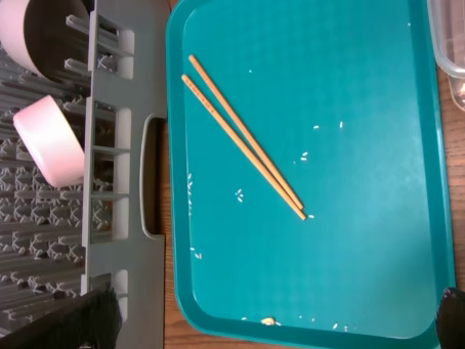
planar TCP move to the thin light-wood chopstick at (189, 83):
Left 11.1cm and up 1.3cm.
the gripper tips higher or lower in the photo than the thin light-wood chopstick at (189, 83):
Lower.
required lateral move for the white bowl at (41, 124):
Left.
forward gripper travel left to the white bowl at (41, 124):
29.9cm.
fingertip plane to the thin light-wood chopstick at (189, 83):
35.6cm.
